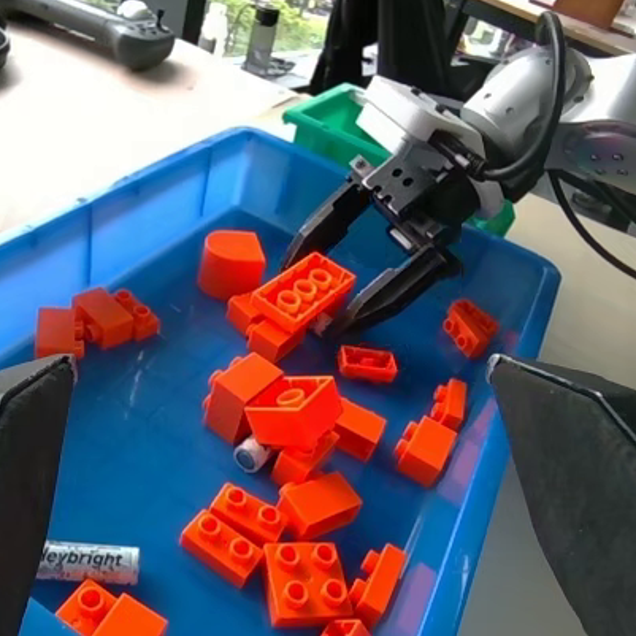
gripper aperture needed for the orange brick near (319, 506) in inches? Answer in a sentence. The width of the orange brick near (319, 506) is 0.8 inches.
How far does the orange brick near (319, 506) lie from the point of view of this shot in inches? Answer in a sentence. Judging by eye, the orange brick near (319, 506) is 9.9 inches from the camera.
